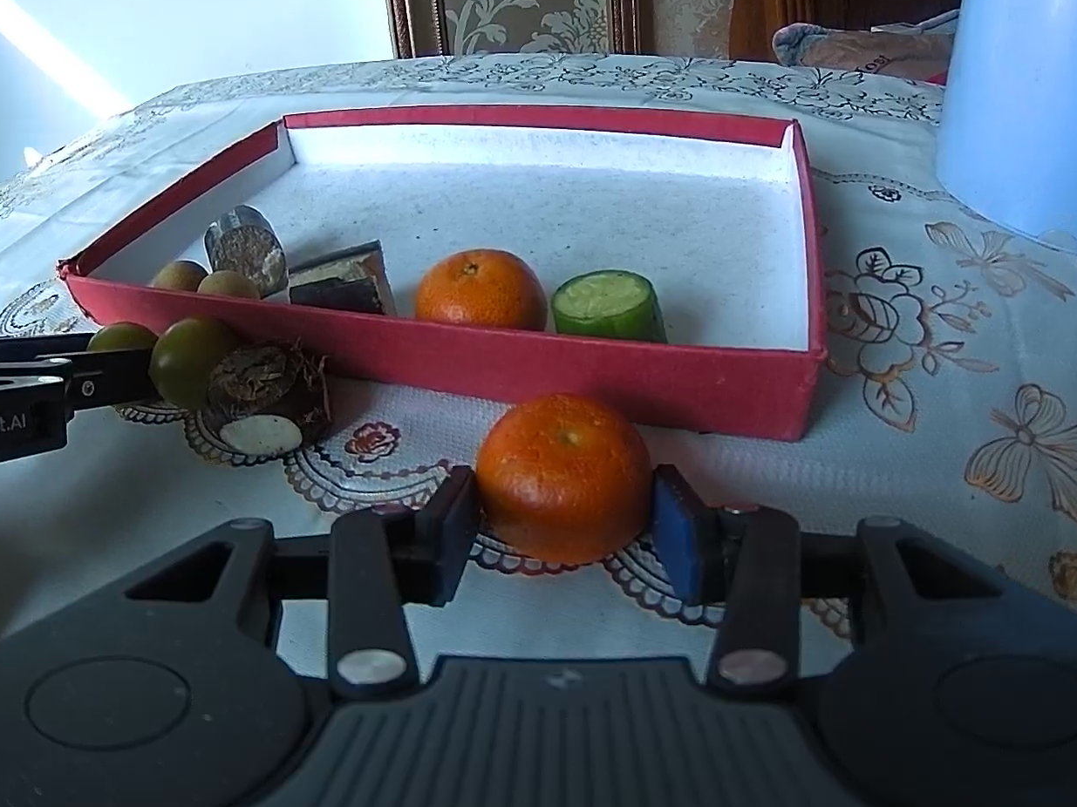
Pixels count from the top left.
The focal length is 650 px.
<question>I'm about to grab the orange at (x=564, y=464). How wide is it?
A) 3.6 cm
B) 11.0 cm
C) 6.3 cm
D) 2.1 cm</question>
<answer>A</answer>
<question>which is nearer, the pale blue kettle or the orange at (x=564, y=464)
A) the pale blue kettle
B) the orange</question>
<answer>B</answer>
